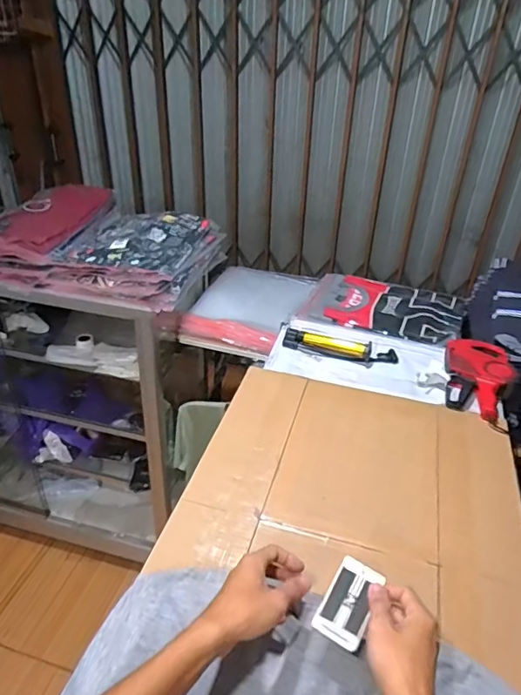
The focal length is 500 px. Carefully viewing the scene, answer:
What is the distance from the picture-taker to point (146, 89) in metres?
2.17

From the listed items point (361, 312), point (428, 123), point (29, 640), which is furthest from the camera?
point (428, 123)

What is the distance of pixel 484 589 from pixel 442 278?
173.5 cm

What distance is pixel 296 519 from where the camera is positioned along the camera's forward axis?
741mm

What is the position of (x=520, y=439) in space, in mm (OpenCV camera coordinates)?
(545, 193, 1051)

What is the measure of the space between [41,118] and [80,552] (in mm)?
1946

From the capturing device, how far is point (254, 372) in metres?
1.03

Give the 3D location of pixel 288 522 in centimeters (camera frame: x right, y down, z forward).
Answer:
(4.2, 25.7, 73.8)

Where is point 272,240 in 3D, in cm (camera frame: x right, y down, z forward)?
(5.4, -49.2, 231.2)

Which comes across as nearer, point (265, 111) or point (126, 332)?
point (126, 332)

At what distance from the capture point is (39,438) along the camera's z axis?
1.56 metres

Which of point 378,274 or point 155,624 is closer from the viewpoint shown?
point 155,624

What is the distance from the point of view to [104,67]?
7.174 feet

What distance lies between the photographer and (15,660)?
148.5 centimetres

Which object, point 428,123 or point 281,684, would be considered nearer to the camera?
point 281,684

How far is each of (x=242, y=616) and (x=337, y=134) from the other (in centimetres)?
192.2

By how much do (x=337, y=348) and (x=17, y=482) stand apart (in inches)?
52.92

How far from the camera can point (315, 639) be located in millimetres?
570

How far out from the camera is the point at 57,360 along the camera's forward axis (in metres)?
1.33

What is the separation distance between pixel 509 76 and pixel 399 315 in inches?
44.56

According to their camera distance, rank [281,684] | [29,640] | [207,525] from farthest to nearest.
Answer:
[29,640], [207,525], [281,684]

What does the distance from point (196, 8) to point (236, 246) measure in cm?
95.6

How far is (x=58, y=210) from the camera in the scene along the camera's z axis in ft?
4.29
